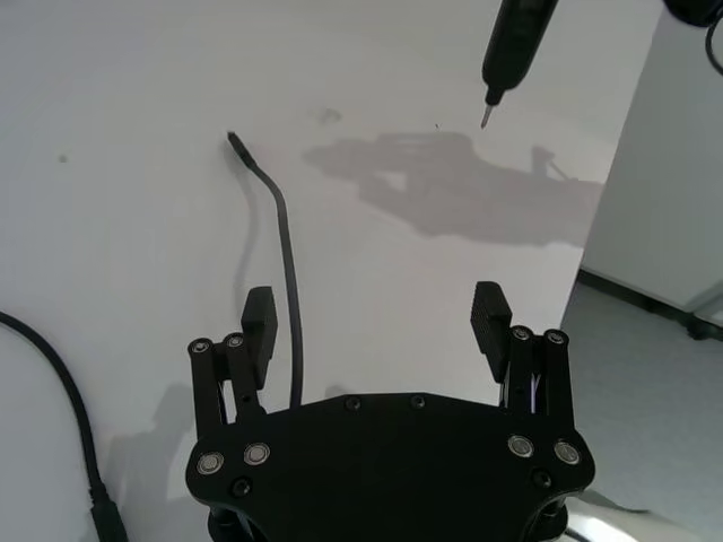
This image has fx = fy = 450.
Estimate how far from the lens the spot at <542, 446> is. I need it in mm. 103 mm
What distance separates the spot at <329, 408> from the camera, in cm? 11.4 cm
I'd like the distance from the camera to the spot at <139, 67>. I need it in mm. 396 mm
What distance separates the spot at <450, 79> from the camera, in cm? 41.4 cm
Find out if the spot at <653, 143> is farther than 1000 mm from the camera no
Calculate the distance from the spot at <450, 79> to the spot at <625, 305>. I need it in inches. 37.7 in
